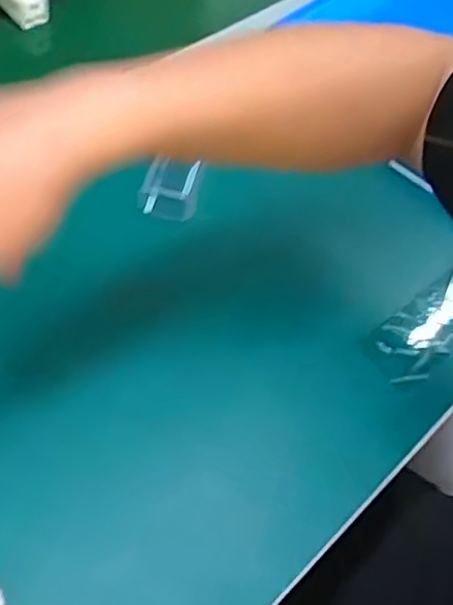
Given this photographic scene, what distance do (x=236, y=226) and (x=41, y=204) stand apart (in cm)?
23.3

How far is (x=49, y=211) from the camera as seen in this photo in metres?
0.280

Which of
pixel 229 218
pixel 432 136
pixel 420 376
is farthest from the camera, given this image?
pixel 229 218

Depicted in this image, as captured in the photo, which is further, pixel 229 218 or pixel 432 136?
pixel 229 218

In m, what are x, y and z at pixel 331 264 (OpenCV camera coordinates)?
(0.080, -0.030, 0.509)

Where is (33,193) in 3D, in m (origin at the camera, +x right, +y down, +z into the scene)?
(-0.083, -0.047, 0.275)

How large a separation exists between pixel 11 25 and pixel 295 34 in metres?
0.444

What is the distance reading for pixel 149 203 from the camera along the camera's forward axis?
483 millimetres

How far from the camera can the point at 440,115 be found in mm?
323

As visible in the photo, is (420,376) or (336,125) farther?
(420,376)

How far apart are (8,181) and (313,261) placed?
28.5cm

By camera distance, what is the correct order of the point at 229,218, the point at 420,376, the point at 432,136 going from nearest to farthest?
the point at 432,136
the point at 420,376
the point at 229,218

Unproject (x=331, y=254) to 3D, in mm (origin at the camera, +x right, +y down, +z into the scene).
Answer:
(80, -37, 503)

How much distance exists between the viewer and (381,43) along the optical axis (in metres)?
0.327

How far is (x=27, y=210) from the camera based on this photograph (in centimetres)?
27.7

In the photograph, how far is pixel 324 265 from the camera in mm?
509

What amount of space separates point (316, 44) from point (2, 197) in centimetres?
17.2

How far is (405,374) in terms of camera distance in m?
0.442

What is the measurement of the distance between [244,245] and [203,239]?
0.031 meters

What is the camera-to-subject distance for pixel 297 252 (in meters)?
0.503

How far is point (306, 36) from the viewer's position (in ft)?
1.077
